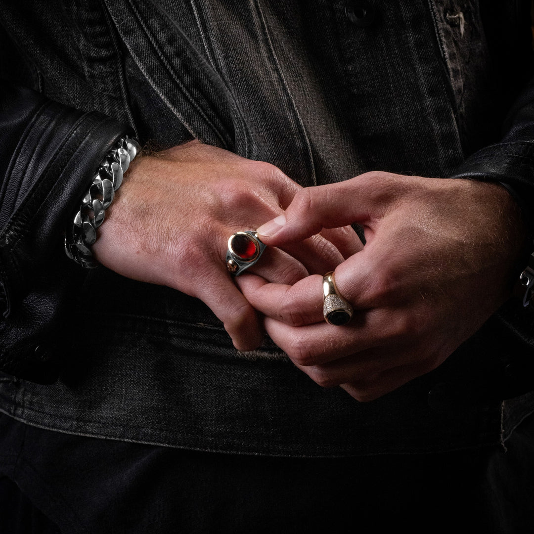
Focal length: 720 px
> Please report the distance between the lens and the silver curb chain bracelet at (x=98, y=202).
about 36.1 cm
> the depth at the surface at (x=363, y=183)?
about 34.1 cm
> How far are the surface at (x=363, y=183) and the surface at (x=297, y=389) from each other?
about 13.3 cm
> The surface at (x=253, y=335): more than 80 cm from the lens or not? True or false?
false
